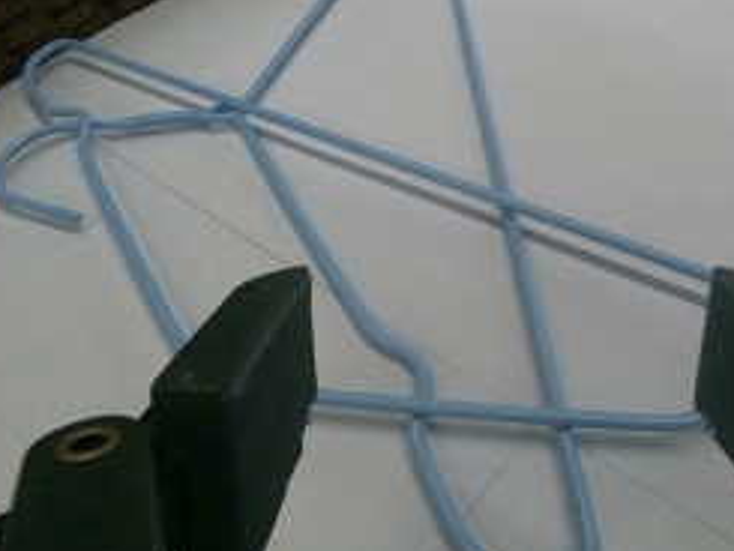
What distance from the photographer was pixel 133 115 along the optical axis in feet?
0.975

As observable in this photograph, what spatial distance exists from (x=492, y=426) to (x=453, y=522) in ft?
0.093

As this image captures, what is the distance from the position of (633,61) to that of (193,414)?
0.839ft

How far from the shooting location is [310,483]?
0.174 metres

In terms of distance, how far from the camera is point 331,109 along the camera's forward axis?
0.906 feet

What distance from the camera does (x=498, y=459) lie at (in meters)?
0.168

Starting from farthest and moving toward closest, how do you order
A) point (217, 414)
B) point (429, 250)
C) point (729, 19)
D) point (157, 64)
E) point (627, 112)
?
point (157, 64), point (729, 19), point (627, 112), point (429, 250), point (217, 414)

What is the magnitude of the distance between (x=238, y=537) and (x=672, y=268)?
0.546 feet

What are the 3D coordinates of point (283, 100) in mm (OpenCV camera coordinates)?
(-35, -75, 286)

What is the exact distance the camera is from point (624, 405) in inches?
6.72

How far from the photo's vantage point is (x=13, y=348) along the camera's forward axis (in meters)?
0.224

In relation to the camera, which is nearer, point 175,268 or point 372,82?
point 175,268

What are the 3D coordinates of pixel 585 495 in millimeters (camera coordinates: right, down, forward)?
(54, 55, 156)

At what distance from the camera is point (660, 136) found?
23.3 centimetres

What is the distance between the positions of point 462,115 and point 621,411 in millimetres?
139

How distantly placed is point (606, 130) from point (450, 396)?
4.96 inches

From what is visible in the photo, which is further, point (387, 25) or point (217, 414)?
point (387, 25)

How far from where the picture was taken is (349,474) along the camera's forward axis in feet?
0.571

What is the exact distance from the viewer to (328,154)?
0.259 meters

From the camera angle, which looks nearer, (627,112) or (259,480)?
(259,480)

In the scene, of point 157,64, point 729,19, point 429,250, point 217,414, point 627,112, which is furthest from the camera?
point 157,64

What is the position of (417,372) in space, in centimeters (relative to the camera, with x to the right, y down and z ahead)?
(1.5, 2.8, 18.8)

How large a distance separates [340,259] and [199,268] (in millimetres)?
49
